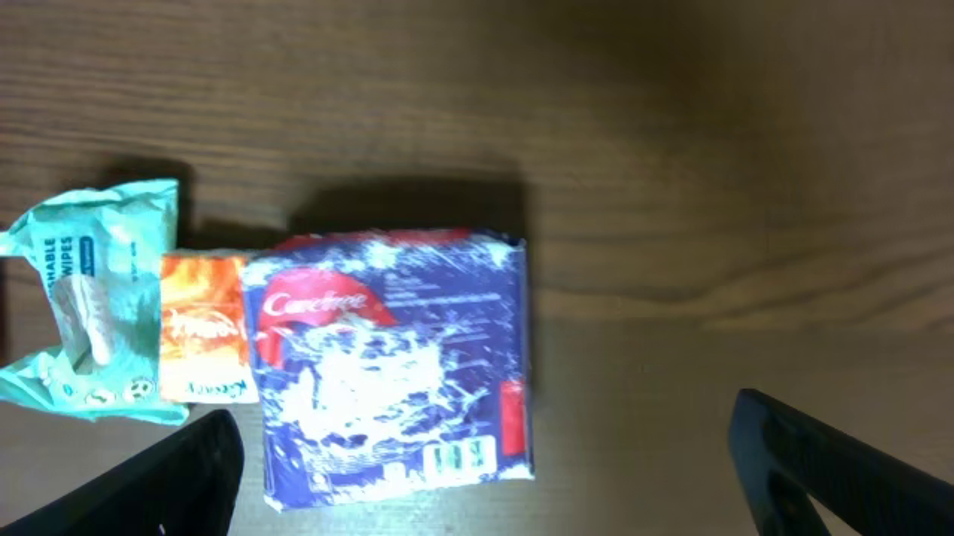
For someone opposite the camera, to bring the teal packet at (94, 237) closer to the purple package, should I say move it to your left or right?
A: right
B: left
B

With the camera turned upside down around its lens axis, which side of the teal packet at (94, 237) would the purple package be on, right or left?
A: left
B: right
A

